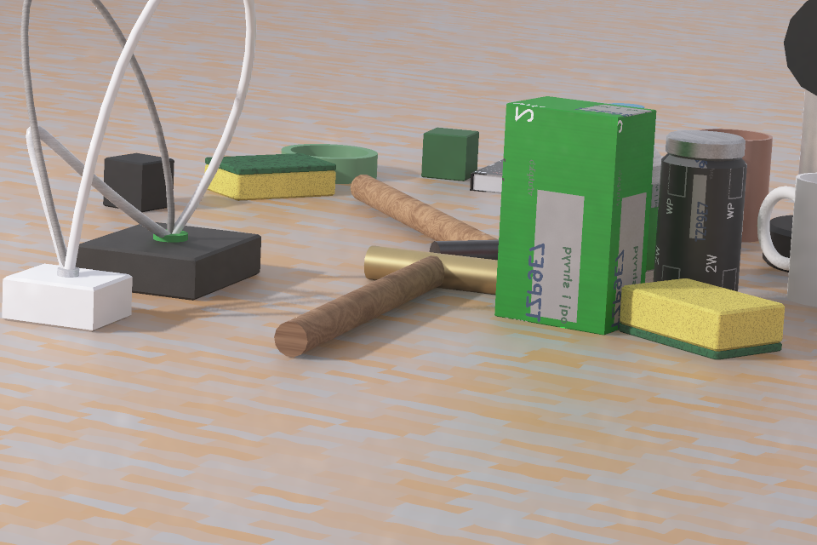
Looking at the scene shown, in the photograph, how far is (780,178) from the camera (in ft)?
9.054

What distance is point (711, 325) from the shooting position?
1922mm

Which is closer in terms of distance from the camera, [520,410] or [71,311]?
[520,410]

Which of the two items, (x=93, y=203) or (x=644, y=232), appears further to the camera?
(x=93, y=203)

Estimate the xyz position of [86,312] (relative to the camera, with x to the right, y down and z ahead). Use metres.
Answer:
(-0.227, 0.028, 1.910)

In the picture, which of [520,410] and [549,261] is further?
[549,261]

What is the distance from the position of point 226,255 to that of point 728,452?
543 millimetres

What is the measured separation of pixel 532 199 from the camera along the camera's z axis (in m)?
2.001

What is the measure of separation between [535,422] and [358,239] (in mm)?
617

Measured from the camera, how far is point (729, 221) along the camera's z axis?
2056 mm

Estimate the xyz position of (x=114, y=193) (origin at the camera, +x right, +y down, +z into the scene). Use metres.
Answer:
(-0.219, -0.059, 2.027)

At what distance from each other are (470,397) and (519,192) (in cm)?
27.0

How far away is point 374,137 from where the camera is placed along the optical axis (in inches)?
114.22

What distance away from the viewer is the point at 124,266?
204.9 centimetres

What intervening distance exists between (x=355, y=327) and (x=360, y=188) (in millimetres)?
530

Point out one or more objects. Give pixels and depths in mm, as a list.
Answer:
- hammer (385,293): 1998 mm
- jar (701,208): 2047 mm

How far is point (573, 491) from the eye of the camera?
156.7 cm

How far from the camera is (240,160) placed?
251.2 cm
